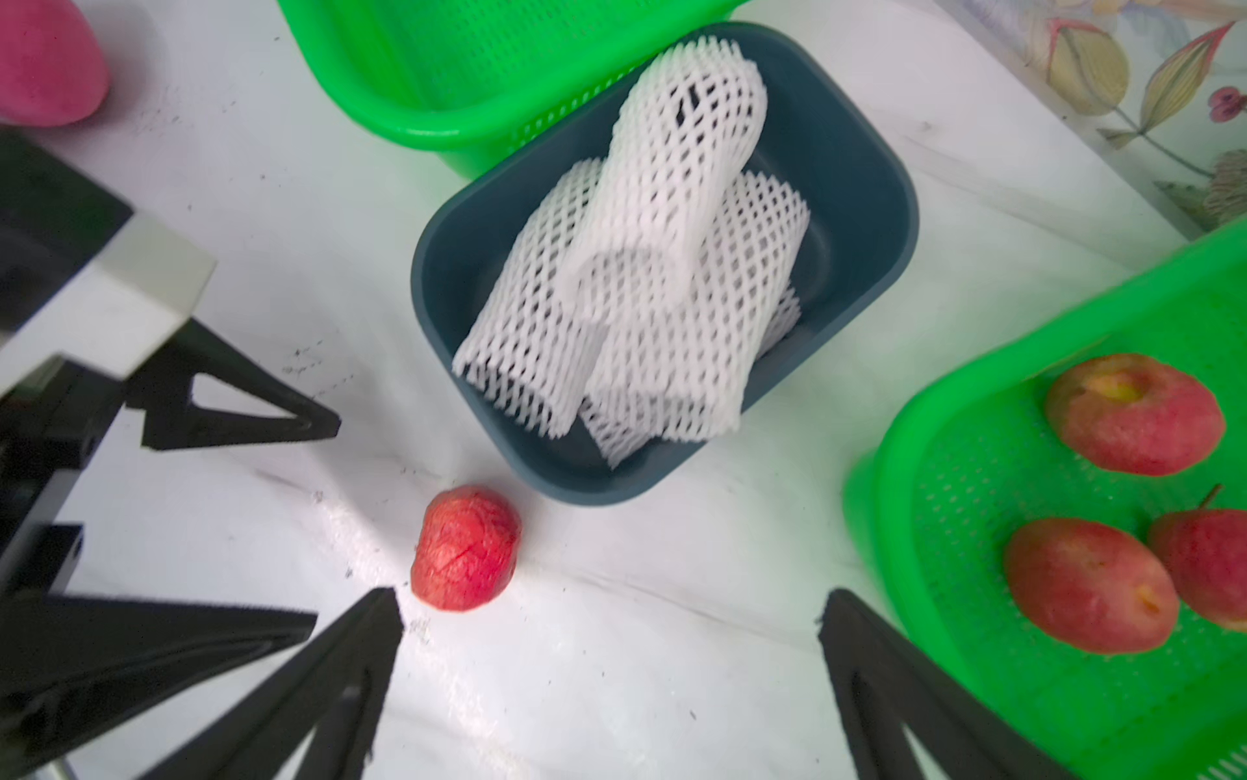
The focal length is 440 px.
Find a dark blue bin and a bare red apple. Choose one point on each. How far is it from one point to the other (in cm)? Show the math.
Dark blue bin: at (871, 202), depth ≈ 24.2 cm
Bare red apple: at (466, 548), depth ≈ 20.5 cm
Offset in the image plane ≈ 26.9 cm
Depth offset = 24.2 - 20.5 = 3.7 cm
Total distance = √(offset in the image plane² + depth offset²) = √(26.9² + 3.7²) = 27.2 cm
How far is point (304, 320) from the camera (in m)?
0.274
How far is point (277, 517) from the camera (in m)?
0.254
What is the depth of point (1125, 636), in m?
0.199
